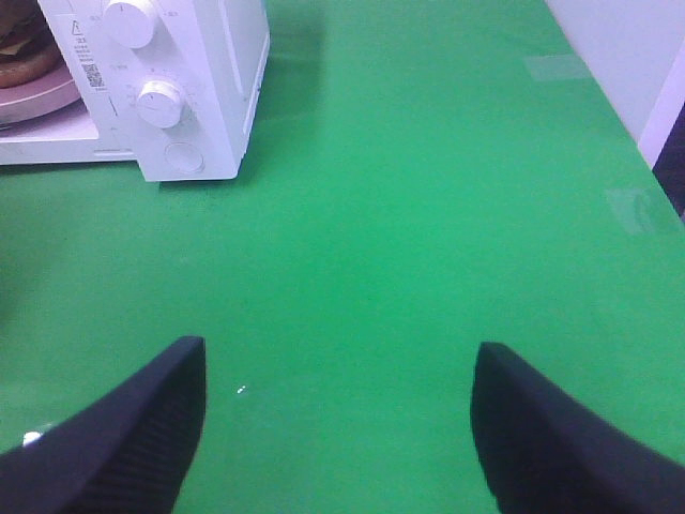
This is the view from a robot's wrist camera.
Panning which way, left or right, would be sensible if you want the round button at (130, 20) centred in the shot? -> left
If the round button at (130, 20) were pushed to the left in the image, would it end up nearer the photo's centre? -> no
